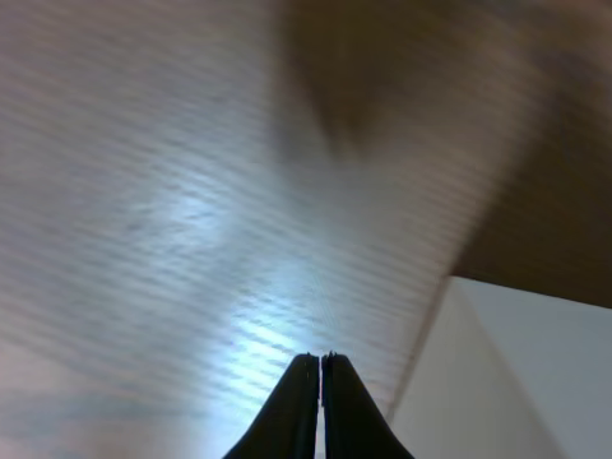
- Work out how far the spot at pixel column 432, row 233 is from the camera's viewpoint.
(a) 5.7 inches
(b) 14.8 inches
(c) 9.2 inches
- a
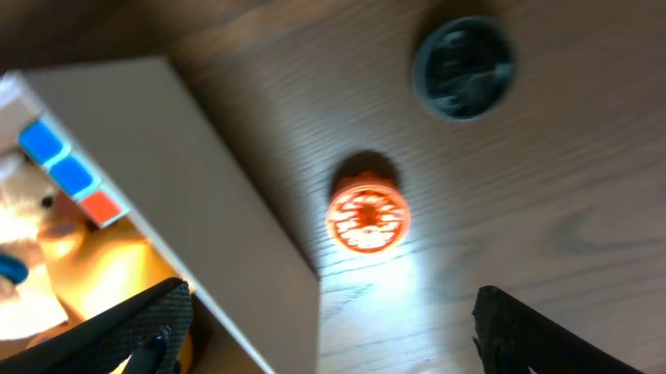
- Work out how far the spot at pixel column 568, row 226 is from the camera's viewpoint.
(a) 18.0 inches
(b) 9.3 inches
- b
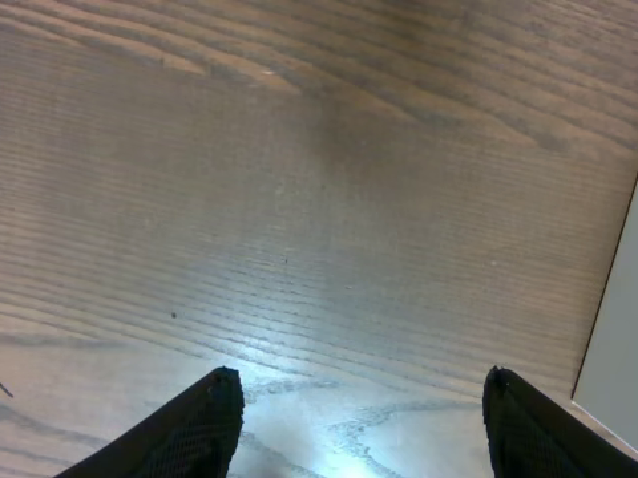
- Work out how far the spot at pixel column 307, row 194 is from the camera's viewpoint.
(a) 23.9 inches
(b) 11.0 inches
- b
